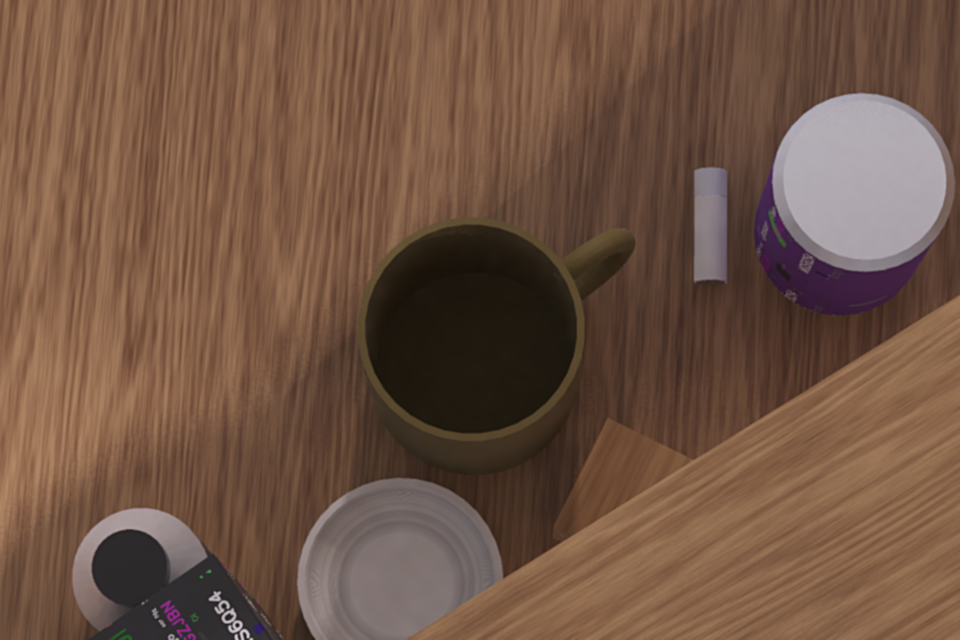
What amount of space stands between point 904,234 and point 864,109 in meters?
0.054

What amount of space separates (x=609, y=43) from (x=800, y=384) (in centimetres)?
17.4

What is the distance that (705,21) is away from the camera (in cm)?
141.8

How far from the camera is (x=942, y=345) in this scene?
87.1 centimetres

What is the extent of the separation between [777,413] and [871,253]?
429mm

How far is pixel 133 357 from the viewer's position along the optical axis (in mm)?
1394

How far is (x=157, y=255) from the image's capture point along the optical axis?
1402 millimetres

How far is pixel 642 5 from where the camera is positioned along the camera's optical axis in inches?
55.89

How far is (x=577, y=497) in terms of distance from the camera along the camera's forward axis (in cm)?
133.7

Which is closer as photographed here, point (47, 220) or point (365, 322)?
point (365, 322)

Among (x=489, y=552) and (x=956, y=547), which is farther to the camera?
(x=489, y=552)

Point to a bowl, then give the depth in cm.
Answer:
(393, 561), 137.3 cm

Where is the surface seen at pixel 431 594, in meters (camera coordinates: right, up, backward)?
(-0.021, -0.118, -1.370)

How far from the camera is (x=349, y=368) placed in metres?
1.392

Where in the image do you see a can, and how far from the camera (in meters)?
(853, 203), 1.290 meters

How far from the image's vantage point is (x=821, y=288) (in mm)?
1339

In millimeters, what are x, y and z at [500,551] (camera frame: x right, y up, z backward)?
(9, -100, -1377)

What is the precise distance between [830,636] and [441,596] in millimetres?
526

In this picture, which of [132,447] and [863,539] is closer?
[863,539]
